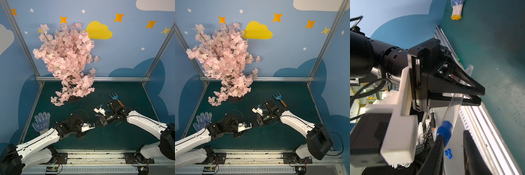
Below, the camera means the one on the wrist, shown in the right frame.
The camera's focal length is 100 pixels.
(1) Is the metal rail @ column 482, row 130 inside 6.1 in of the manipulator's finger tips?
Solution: No.
